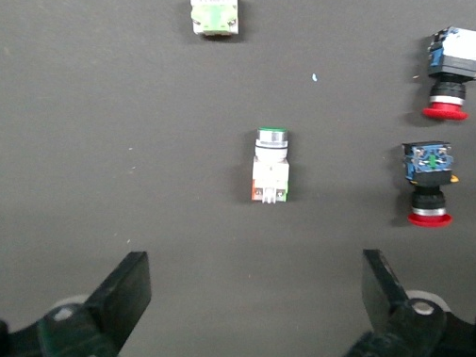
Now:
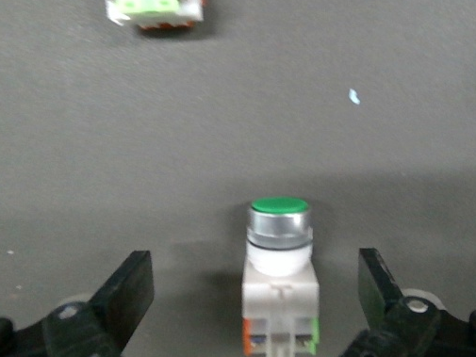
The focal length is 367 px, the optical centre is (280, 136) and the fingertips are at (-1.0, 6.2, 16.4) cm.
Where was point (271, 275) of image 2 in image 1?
[266, 160]
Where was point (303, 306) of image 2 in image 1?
[281, 175]
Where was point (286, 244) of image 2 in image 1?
[275, 145]
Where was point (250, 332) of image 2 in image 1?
[255, 186]
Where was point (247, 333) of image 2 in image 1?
[253, 187]
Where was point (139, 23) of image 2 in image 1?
[206, 33]
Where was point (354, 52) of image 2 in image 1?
[316, 53]
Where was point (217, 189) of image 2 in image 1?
[240, 122]
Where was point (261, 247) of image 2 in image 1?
[262, 147]
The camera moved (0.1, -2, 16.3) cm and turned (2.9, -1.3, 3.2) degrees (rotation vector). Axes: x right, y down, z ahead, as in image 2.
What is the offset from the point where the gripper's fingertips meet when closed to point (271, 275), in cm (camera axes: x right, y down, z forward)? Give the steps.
Same point in image 1: (266, 160)
Lens distortion: small
Without the rotation = (266, 160) rotated by (-2.9, 1.3, -3.2) degrees = (276, 179)
Disparity in y = 179 - 275 = -96 px
Pixels from centre = 179 - 136 = 43 px
Depth = (focal length · move down - pixels from centre · move ahead) / disparity = (367 · (-2) - 43 · 16.3) / (-96) = (-734 - 700.9) / (-96) = -1434.9 / (-96) = 14.9 cm
Right of the camera = (x - centre x) · depth / focal length = (271 - 280) · 14.9 / 367 = -0.4 cm
Down from the camera = (y - centre y) · depth / focal length = (275 - 136) · 14.9 / 367 = 5.6 cm
From the fingertips = (right, down, depth) - fingertips = (-0.4, 5.6, 14.9) - (-1.0, 6.2, 16.4) = (0.6, -0.6, -1.5) cm
Is that point where the fingertips would close? yes
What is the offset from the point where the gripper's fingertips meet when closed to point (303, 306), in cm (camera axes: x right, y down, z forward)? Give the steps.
Same point in image 1: (281, 175)
Lens distortion: small
Without the rotation = (281, 175) rotated by (-2.9, 1.3, -3.2) degrees = (292, 194)
Disparity in y = 194 - 306 = -112 px
Pixels from centre = 194 - 136 = 58 px
Depth = (focal length · move down - pixels from centre · move ahead) / disparity = (367 · (-2) - 58 · 16.3) / (-112) = (-734 - 945.4) / (-112) = -1679.4 / (-112) = 15.0 cm
Right of the camera = (x - centre x) · depth / focal length = (303 - 280) · 15.0 / 367 = 0.9 cm
Down from the camera = (y - centre y) · depth / focal length = (306 - 136) · 15.0 / 367 = 6.9 cm
From the fingertips = (right, down, depth) - fingertips = (0.9, 6.9, 15.0) - (-1.0, 6.2, 16.4) = (1.9, 0.7, -1.4) cm
Is that point where the fingertips would close? yes
